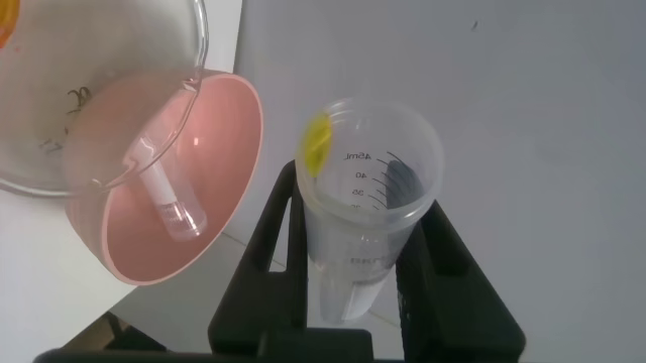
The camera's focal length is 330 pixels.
Is it the pink bowl at pixel (x=218, y=151) or the spot at (x=219, y=244) that's closer to the camera? the pink bowl at pixel (x=218, y=151)
For this image, is the spot at (x=406, y=44) less than 4 inches away from the camera? no
Looking at this photo, what's the depth of the spot at (x=83, y=36)? 7.2 inches
How far off is the spot at (x=168, y=109) from whoever took this picture? 6.8 inches
Of the spot at (x=110, y=97) and the spot at (x=391, y=53), which has the smaller depth? the spot at (x=110, y=97)
